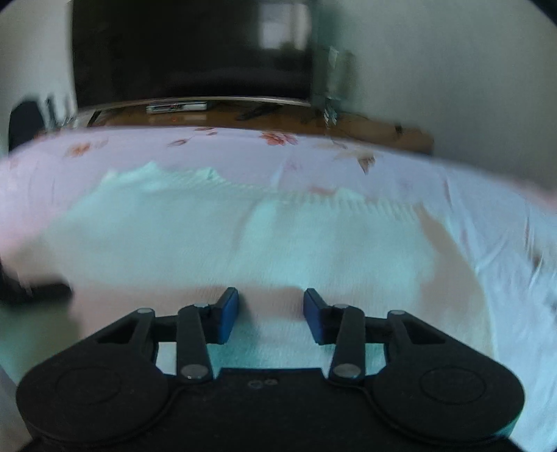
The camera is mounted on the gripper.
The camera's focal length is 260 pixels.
<question>How far does the camera sit from the point at (x=436, y=132)?
Options: 184.4 cm | 91.5 cm</question>
<answer>91.5 cm</answer>
<question>Give me the range from the camera to the point at (x=79, y=271).
Options: 16.6 cm | 9.3 cm | 5.2 cm | 29.7 cm</question>
<answer>16.6 cm</answer>
<question>How far would I have to move to get from the point at (x=88, y=105) to the point at (x=456, y=145) in a straight line?
Options: 178.3 cm | 114.0 cm</question>
<answer>178.3 cm</answer>
<question>What's the distance from my viewpoint to the point at (x=288, y=237)?
Options: 20.2 cm | 37.3 cm | 68.8 cm | 10.9 cm</question>
<answer>20.2 cm</answer>
<question>Depth to the point at (x=456, y=145), please.
Options: 22.1 cm | 185.0 cm | 44.9 cm | 91.1 cm</question>
<answer>91.1 cm</answer>
<question>How far does the point at (x=288, y=237) sit from the point at (x=426, y=173)?
Options: 53.2 cm | 93.8 cm | 17.1 cm | 30.2 cm</question>
<answer>30.2 cm</answer>
